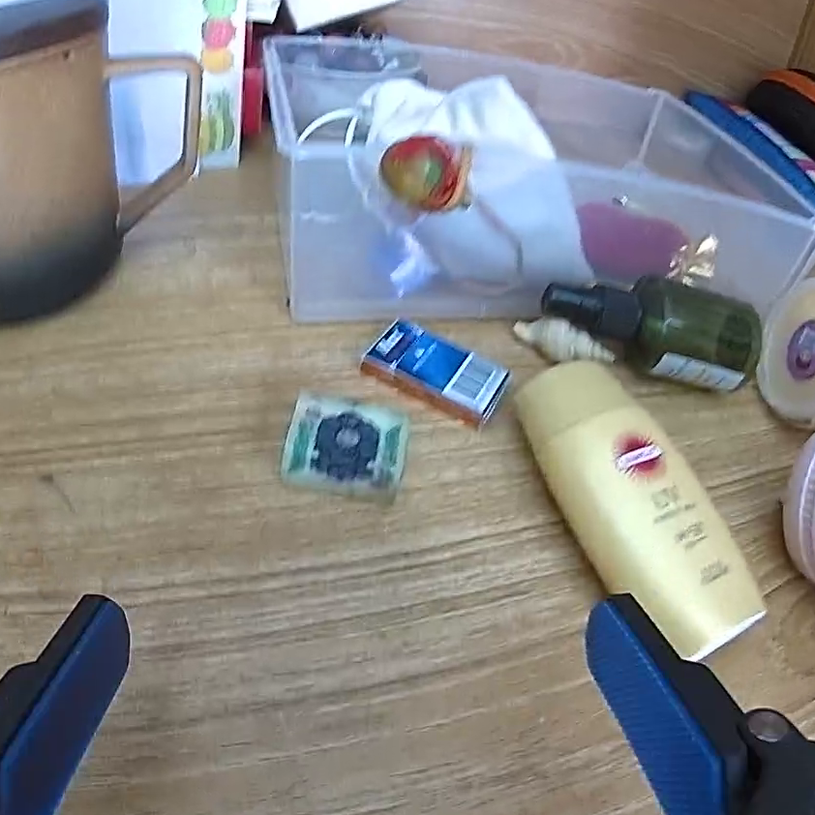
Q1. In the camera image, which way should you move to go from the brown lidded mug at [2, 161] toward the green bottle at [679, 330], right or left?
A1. Right

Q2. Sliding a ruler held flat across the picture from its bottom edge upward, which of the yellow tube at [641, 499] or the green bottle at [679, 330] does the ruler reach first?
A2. The yellow tube

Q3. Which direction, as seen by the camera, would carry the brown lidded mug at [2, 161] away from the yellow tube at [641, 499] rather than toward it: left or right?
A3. Left

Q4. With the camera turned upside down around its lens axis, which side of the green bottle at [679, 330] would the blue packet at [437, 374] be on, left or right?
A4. Right

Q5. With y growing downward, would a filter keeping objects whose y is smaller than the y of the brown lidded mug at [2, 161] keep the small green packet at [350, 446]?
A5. No

